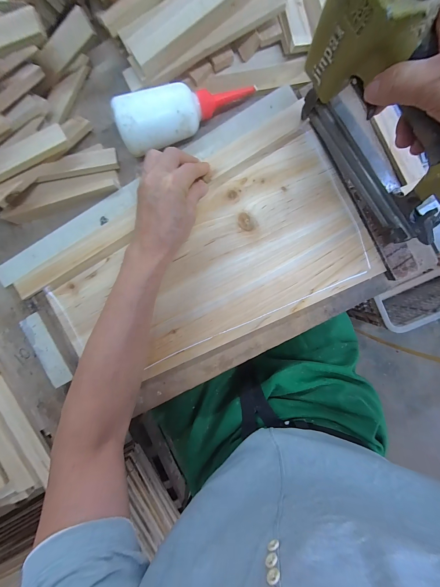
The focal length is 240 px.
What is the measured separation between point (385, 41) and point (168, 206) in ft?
0.69

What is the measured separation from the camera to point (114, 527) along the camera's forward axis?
0.623ft

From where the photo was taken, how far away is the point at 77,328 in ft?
1.10

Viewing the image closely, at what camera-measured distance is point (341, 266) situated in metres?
0.32

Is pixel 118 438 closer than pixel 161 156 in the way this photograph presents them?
Yes

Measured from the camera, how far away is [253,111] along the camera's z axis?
0.31 metres

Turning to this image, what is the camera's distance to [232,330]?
33.0 centimetres

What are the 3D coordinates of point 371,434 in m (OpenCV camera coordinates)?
(0.232, 0.216, 0.365)

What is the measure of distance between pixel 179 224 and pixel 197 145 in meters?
0.13

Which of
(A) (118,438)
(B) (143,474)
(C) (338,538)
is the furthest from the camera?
(B) (143,474)

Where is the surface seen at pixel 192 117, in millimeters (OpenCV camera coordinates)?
(-34, -214, 290)

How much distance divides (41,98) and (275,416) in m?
0.54

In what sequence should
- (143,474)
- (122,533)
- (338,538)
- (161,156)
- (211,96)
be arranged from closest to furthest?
(338,538) < (122,533) < (161,156) < (211,96) < (143,474)

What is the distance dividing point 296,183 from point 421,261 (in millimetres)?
203

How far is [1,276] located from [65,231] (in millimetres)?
108

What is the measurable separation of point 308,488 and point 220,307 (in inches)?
8.56

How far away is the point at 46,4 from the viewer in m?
0.29

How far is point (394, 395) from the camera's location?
1.03 metres

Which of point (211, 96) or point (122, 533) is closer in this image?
point (122, 533)

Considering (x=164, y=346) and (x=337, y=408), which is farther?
(x=337, y=408)

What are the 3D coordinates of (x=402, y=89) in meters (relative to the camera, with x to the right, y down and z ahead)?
(0.130, -0.146, 0.170)

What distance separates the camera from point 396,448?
1.05 meters

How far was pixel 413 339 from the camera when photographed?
995 millimetres
